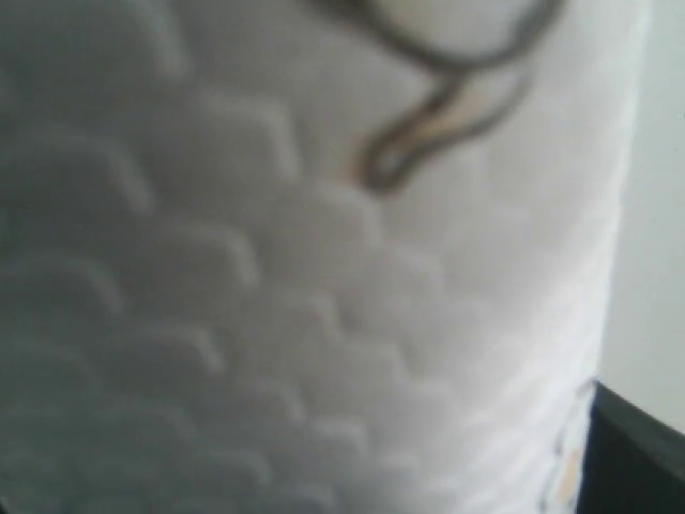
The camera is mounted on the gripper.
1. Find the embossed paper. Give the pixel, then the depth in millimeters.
[300, 277], 51 mm
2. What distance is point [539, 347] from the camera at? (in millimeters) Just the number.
64
